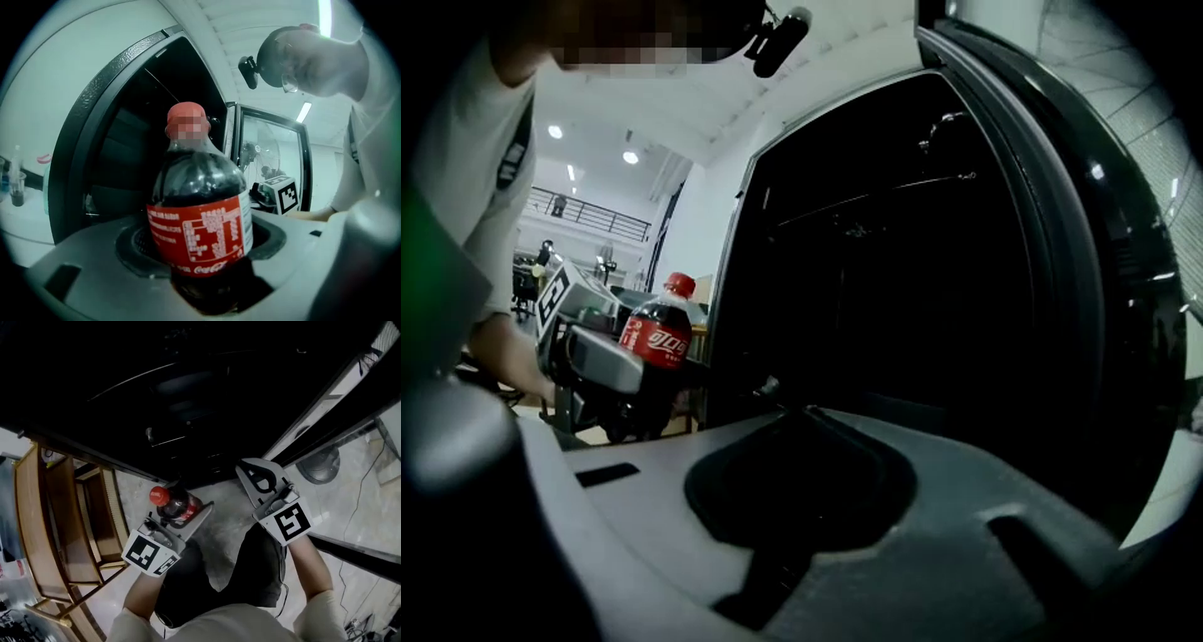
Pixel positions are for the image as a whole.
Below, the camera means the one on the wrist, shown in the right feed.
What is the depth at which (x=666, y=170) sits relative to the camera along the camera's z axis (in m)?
4.091

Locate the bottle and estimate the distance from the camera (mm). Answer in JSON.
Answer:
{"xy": [658, 335], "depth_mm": 130}

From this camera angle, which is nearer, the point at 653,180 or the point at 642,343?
the point at 642,343

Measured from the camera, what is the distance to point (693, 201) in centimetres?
189.3

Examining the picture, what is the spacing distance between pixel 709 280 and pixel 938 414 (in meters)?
1.252

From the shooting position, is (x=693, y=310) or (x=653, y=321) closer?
(x=653, y=321)

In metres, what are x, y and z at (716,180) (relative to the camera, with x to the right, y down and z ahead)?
(-0.870, -1.353, 1.521)

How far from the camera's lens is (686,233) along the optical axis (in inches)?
69.31

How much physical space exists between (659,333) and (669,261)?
256.6 cm

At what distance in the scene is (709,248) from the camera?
1.226m

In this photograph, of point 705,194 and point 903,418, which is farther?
point 705,194

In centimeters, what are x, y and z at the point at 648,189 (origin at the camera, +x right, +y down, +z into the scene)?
(-538.2, -444.1, 465.1)

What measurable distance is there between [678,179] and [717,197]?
18.129ft

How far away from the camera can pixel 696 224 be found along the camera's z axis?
1.587m

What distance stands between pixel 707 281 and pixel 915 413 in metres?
1.223

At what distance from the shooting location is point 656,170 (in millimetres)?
4030

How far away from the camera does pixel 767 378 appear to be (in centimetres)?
32.0

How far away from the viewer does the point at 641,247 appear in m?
5.047
